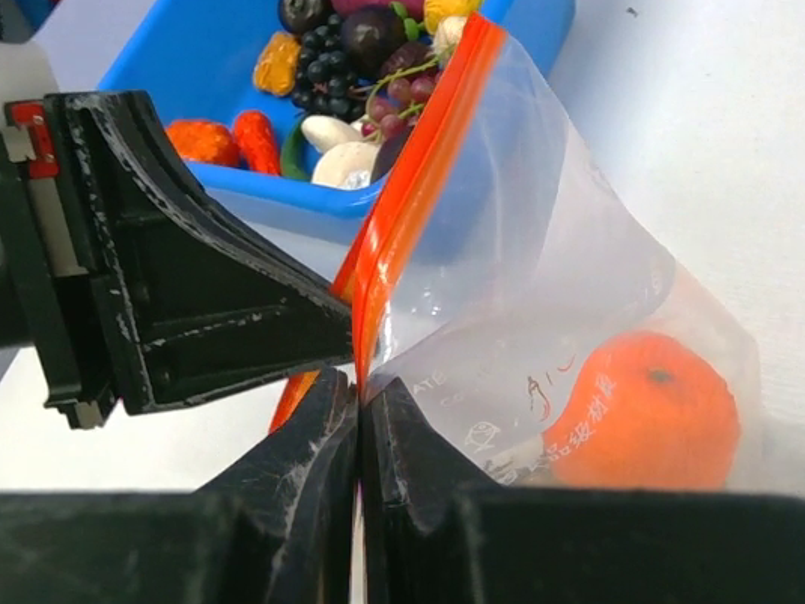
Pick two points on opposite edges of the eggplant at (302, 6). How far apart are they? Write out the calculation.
Actual span: about 5.2 cm
Edge pixels: (279, 6), (331, 6)
Apparent span = 331 - 279 = 52 px
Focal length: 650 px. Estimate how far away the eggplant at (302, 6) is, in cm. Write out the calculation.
Depth = focal length * actual span / apparent span = 650 * 5.2 / 52 = 65.0 cm
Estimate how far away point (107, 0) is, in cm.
74.2
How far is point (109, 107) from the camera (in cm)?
19.2
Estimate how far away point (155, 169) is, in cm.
20.1
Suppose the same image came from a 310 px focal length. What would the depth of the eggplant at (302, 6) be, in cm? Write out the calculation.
Depth = focal length * actual span / apparent span = 310 * 5.2 / 52 = 31.0 cm
